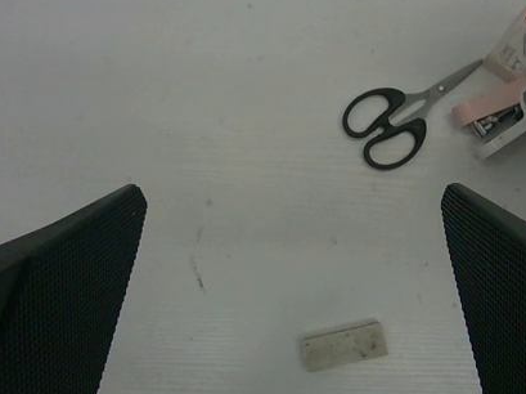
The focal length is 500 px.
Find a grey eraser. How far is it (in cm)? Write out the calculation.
Position in the image: (344, 344)
Endpoints: (299, 355), (383, 336)
Span in pixels = √((383 − 299)² + (355 − 336)²) = 86 px
Physical span ≈ 5.6 cm
Depth = focal length × physical span ÷ span in pixels = 500 × 5.6 ÷ 86 = 32.6 cm
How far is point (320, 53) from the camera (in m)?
0.38
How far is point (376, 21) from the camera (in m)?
0.38
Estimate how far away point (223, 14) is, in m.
0.39
